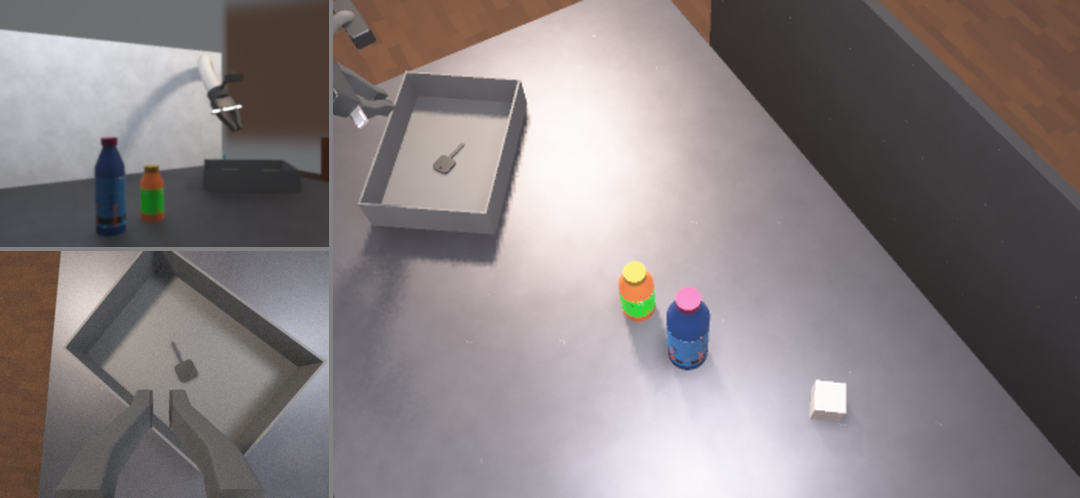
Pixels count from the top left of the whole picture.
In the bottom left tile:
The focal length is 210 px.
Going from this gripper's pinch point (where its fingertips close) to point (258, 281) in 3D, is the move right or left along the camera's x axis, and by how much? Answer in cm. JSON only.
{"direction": "right", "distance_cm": 13.6}

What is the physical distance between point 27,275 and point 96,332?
1.400 metres

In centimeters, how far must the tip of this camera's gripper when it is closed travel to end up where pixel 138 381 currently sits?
16.6

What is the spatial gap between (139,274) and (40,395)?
4.056 ft

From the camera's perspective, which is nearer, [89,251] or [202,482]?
[202,482]

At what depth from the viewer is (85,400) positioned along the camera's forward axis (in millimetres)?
318

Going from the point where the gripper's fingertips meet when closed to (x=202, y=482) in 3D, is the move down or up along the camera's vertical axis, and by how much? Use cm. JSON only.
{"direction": "down", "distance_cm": 13.2}

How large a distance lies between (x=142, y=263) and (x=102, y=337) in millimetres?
120

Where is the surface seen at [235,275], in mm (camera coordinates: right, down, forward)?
(103, -143, 301)

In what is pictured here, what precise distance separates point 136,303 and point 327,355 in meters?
0.277

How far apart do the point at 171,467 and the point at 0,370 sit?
1458mm

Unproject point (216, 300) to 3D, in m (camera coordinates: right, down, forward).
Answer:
(0.071, -0.101, 0.285)

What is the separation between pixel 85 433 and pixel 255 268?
0.349m

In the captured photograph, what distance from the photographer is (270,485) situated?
27.8cm

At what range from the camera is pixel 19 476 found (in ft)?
4.074

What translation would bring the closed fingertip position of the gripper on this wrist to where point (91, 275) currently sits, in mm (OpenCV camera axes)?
(-114, -176, 185)

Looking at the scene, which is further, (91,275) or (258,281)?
(91,275)

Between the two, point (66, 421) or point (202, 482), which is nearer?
point (202, 482)

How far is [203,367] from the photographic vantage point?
0.296m

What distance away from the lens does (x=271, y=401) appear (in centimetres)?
27.1

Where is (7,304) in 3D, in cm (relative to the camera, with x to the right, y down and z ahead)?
(-100.5, -44.6, 132.6)

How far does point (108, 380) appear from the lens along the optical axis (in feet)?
0.911

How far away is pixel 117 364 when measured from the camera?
312 millimetres

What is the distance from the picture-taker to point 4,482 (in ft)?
4.105

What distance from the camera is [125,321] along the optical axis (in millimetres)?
315
